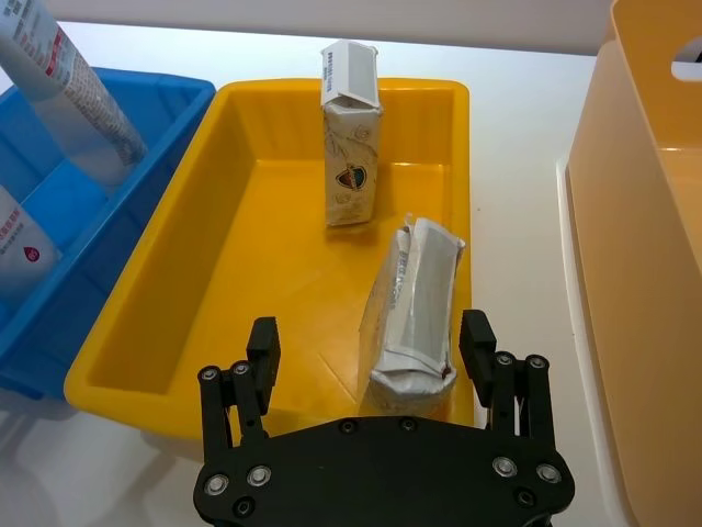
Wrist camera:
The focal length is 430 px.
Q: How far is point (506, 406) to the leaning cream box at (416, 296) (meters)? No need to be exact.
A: Point (506, 406) and the leaning cream box at (416, 296) sit about 0.04m from each other.
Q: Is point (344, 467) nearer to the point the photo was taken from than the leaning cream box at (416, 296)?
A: yes
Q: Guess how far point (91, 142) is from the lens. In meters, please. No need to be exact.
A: The depth of point (91, 142) is 0.29m.
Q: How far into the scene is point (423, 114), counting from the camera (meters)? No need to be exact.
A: In this image, the depth of point (423, 114) is roughly 0.30m.
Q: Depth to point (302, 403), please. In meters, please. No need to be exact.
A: From the lens, point (302, 403) is about 0.25m away.
